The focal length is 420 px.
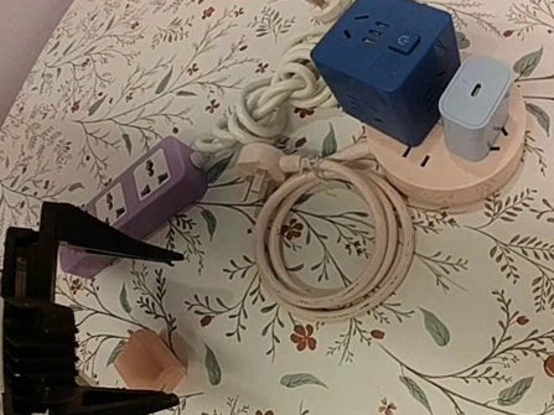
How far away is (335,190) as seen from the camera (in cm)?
28.5

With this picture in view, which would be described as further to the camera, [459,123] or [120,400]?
[120,400]

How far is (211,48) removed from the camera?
0.398 metres

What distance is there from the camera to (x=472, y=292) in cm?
22.2

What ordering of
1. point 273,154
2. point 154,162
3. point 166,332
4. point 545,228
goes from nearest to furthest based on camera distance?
point 545,228 → point 273,154 → point 166,332 → point 154,162

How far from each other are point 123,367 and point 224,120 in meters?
0.212

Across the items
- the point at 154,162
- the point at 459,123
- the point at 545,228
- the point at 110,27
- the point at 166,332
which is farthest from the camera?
the point at 110,27

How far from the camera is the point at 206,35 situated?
410 millimetres

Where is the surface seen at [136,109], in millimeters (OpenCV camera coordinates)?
(-147, -103, 421)

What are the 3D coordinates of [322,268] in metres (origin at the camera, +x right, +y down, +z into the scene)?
(0.030, 0.039, 0.271)

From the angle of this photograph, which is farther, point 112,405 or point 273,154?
point 273,154

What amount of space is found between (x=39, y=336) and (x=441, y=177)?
8.25 inches

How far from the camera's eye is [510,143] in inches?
8.35

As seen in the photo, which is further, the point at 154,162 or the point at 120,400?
the point at 154,162

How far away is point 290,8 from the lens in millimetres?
369

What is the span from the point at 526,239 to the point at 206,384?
233 millimetres

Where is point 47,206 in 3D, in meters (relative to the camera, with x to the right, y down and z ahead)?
(-0.119, -0.002, 0.198)

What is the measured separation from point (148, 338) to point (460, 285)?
21.8 centimetres

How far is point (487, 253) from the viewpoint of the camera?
8.88 inches

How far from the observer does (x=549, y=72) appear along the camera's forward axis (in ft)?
0.787

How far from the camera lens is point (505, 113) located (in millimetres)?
198

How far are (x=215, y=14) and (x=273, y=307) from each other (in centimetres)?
31.4

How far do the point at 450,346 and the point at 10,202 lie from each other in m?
0.550
